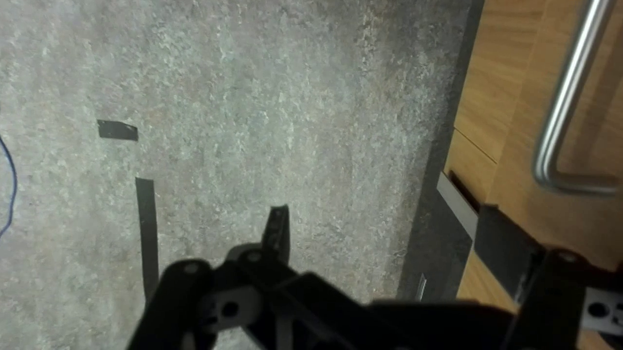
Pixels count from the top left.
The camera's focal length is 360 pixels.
### What distance separates the point at (144, 94) from the camera?
[a] 87.8 cm [b] 172.2 cm
[a] 87.8 cm

### Which is closer to the camera if you compare the point at (501, 264) and the point at (373, 252)?
[a] the point at (373, 252) [b] the point at (501, 264)
[b] the point at (501, 264)

### Does the camera see the point at (253, 25) at a greater distance than the point at (233, 221)?
[a] Yes [b] No
[b] No

